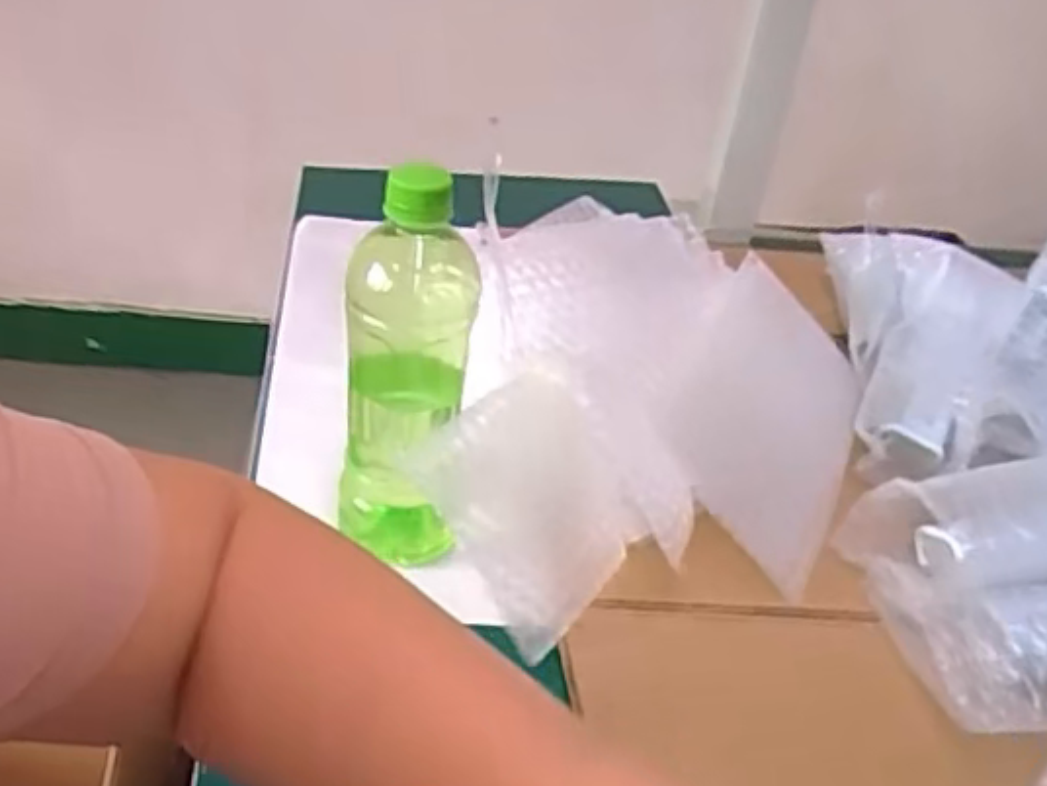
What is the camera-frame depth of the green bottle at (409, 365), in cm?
55.2
